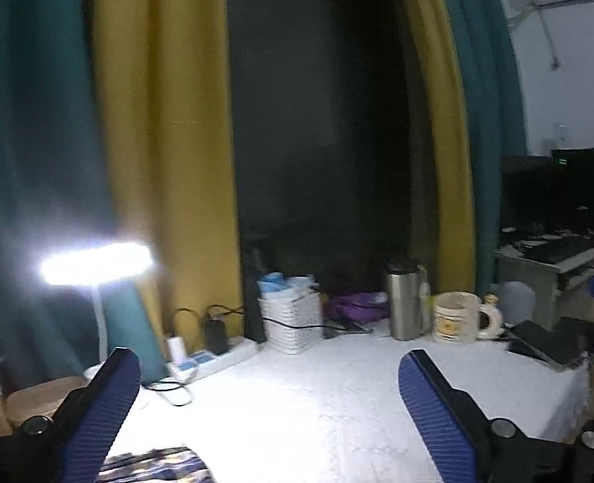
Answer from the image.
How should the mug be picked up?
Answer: Grip it by its handle or around its body and keep it upright in case there is liquid inside.
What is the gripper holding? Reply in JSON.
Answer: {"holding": null}
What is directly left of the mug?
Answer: It is a silver metal flask with a dark lid.
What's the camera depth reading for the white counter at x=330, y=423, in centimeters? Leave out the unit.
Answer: 46.5
